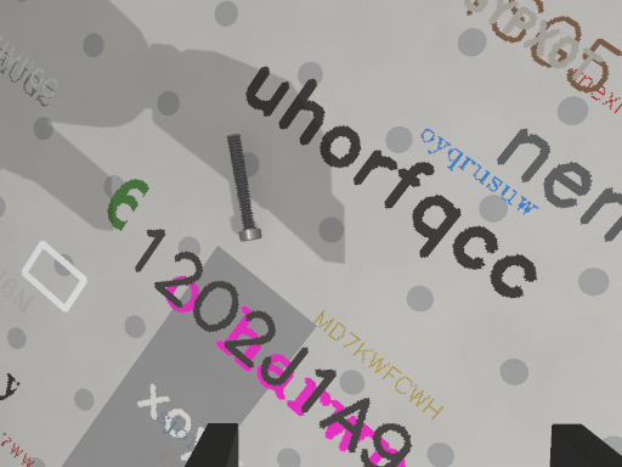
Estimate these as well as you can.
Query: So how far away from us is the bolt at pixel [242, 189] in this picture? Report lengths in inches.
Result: approximately 8.4 in
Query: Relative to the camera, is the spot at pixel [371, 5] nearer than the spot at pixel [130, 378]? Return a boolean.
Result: true
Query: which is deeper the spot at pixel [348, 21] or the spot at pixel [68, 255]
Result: the spot at pixel [68, 255]
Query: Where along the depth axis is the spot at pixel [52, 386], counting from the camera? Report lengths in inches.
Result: approximately 9.7 in
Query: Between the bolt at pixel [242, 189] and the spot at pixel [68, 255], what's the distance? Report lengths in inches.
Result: approximately 3.7 in
